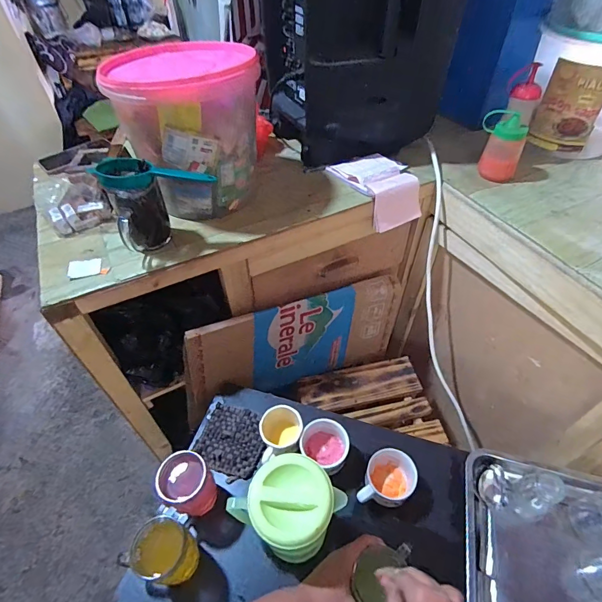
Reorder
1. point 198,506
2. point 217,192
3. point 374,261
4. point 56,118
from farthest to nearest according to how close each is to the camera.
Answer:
point 56,118, point 374,261, point 217,192, point 198,506

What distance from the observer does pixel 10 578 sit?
47.66 inches

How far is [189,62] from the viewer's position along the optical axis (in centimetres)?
63.7

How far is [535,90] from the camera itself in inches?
29.07

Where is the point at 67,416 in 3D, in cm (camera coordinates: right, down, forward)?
(-97.9, 48.3, 155.8)

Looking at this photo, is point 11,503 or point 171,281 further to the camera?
point 11,503

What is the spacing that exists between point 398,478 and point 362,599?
210 mm

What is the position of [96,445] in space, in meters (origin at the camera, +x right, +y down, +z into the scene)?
(-0.811, 0.572, 1.476)

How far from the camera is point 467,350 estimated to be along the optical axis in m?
0.933

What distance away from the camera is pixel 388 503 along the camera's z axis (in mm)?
632

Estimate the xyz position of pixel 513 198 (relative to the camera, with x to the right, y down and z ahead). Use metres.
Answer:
(0.426, -0.206, 0.745)

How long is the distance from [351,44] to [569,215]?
51.5 cm

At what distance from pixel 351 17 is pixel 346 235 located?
378mm

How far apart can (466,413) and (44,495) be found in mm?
1501

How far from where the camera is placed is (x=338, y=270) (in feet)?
2.819

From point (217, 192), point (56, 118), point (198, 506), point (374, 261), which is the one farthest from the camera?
point (56, 118)

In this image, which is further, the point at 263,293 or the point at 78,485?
the point at 78,485

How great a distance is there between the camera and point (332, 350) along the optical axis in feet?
3.096

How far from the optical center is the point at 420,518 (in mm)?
642

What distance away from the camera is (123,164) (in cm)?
60.5

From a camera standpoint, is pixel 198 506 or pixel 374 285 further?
pixel 374 285

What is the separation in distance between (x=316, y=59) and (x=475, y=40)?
0.425 m

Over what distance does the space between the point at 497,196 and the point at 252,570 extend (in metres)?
0.810
